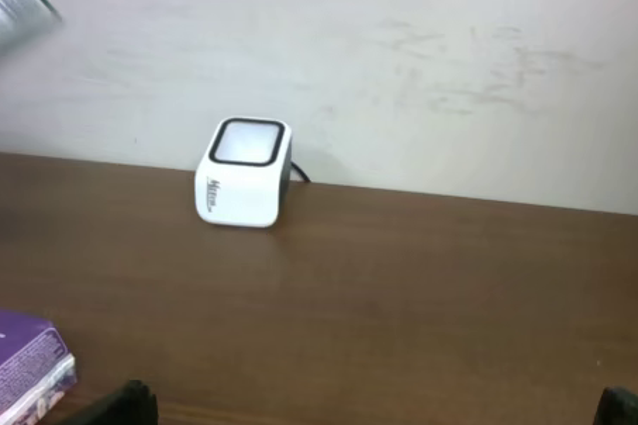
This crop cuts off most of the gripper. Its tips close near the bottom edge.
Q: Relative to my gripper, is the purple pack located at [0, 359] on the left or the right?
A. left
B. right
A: A
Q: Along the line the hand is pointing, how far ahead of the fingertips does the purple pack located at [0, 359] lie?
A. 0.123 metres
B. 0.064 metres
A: A
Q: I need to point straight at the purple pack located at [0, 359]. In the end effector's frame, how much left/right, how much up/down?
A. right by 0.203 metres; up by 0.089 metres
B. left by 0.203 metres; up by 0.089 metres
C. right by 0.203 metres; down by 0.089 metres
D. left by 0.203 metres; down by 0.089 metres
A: D
